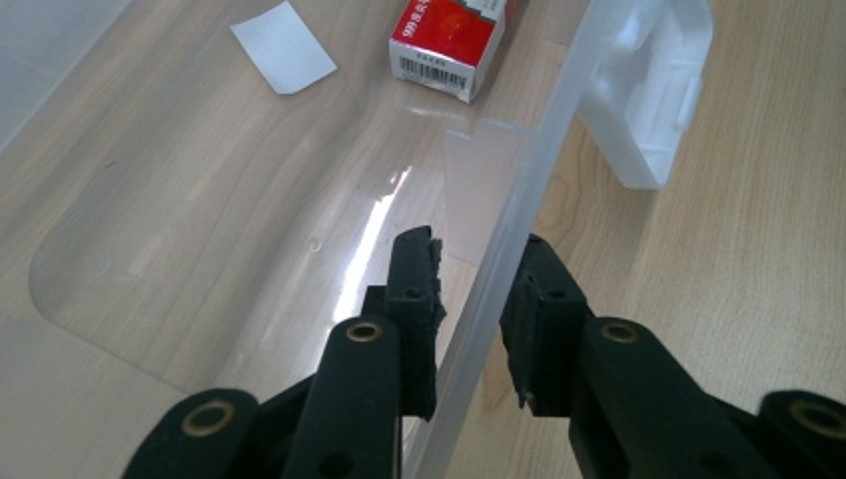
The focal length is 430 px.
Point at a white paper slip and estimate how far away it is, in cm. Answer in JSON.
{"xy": [290, 56], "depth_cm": 21.4}
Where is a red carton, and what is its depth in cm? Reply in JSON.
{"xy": [445, 40], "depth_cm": 18.7}
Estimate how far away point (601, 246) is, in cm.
17.9
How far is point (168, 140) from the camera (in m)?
0.200
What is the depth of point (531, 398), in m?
0.078
